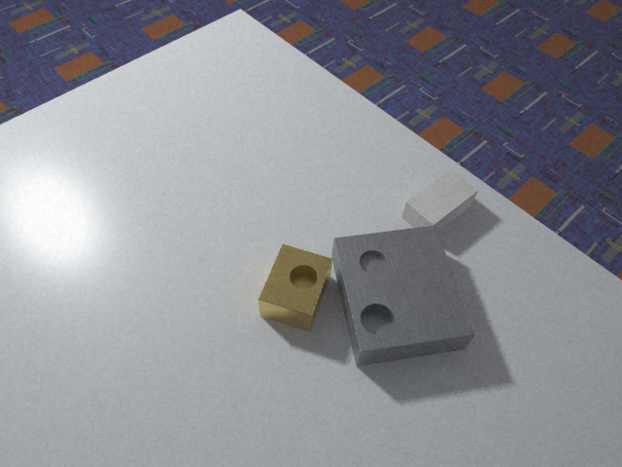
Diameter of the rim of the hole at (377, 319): 1.3 inches
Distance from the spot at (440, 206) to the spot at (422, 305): 5.3 inches
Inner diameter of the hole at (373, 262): 1.1 inches
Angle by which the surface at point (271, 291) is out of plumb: 90 degrees
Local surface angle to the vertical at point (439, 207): 90 degrees
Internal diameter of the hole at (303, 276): 1.1 inches
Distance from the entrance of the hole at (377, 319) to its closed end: 0.6 inches
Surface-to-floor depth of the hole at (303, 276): 0.7 inches
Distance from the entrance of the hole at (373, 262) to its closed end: 0.3 inches
